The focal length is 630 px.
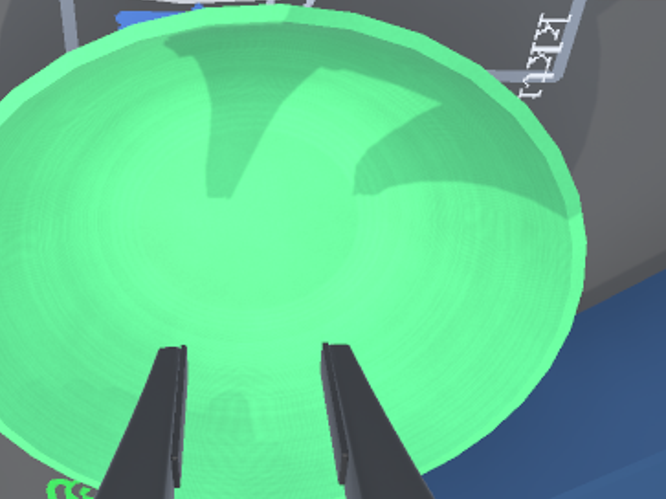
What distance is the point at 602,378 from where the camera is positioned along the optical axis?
8.22 inches

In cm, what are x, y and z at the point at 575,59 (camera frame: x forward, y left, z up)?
(17.0, -6.1, 5.0)

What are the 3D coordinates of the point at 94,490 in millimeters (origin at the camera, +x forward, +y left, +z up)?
(251, 95, -95)

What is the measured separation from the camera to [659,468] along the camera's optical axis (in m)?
0.282

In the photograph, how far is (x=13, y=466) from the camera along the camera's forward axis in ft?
0.776

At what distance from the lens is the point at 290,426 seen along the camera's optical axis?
0.669 ft

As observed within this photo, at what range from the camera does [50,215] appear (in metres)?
0.156

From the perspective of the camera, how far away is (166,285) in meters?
0.189

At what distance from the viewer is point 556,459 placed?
201mm

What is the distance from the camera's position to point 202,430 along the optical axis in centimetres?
19.9
